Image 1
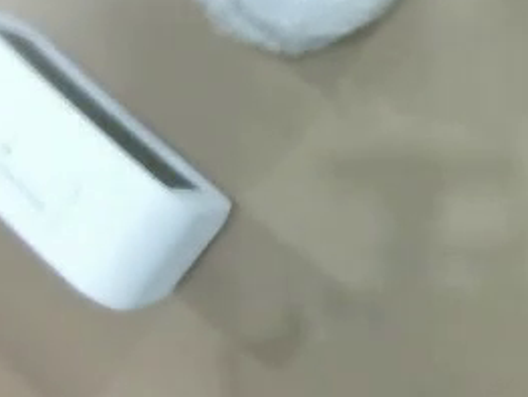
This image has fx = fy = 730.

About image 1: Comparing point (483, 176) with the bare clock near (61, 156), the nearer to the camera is the bare clock near (61, 156).
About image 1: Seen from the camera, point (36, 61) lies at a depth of 0.292 m.
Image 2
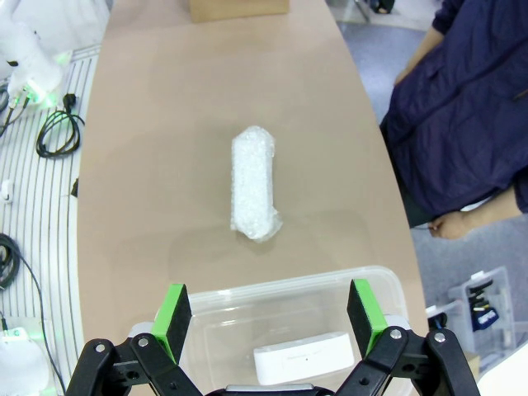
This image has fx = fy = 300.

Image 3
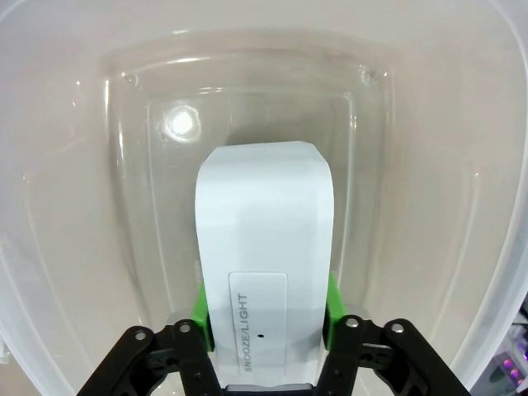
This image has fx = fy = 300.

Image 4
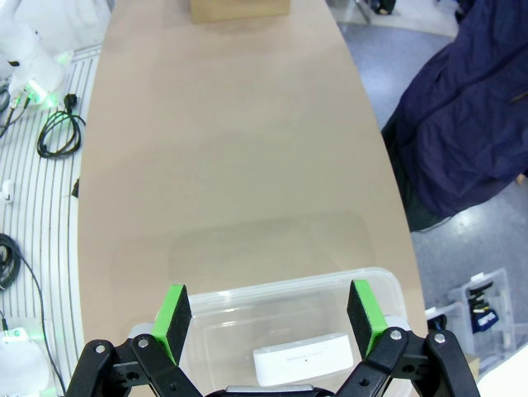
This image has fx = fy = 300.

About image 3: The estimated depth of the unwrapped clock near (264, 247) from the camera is 0.097 m.
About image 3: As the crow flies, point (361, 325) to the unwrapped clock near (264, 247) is 0.046 m.
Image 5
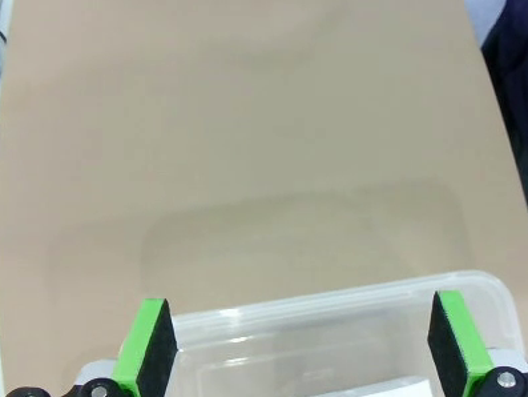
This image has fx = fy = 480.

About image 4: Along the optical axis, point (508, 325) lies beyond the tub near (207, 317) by 0.746 m.
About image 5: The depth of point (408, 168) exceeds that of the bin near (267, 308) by 0.131 m.
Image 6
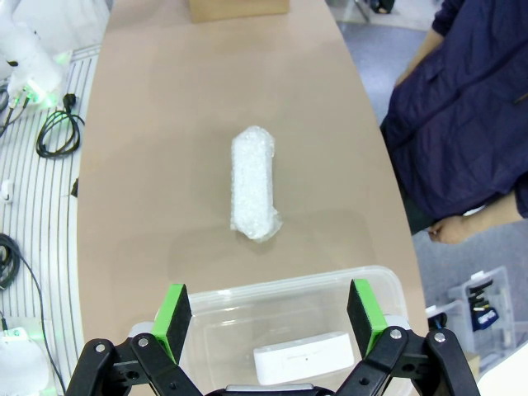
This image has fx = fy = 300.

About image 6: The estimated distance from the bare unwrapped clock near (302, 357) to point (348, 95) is 0.497 m.
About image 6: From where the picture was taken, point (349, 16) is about 1.934 m away.
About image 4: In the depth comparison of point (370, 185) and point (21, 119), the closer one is point (370, 185).
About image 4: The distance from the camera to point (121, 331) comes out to 0.430 m.
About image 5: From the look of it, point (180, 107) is 0.523 m from the camera.
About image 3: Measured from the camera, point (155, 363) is 0.089 m away.
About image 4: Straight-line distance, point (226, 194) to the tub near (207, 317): 0.207 m.
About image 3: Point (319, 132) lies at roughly 0.160 m from the camera.
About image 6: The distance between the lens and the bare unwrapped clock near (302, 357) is 0.362 m.
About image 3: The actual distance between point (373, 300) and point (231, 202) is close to 0.156 m.
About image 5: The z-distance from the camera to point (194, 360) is 0.458 m.
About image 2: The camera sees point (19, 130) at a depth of 0.682 m.
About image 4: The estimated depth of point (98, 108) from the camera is 0.555 m.
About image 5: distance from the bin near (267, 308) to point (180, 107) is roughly 0.257 m
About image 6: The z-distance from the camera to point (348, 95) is 0.582 m.
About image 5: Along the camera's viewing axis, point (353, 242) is 0.484 m out.
